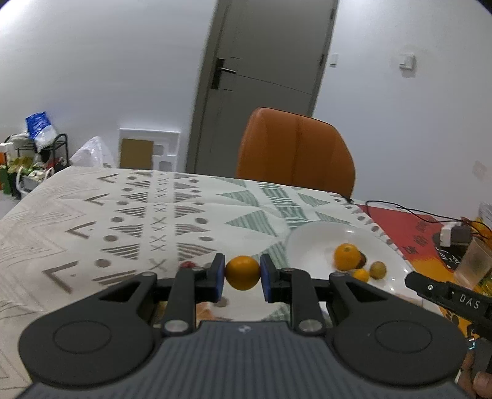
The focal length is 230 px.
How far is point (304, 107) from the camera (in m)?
1.644
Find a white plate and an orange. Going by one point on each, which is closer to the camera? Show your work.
White plate: at (311, 244), depth ≈ 31.0 cm
Orange: at (241, 269), depth ≈ 12.7 cm
Depths: 12.7 < 31.0
Closer: orange
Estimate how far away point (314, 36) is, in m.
1.351
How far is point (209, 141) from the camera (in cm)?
163.9
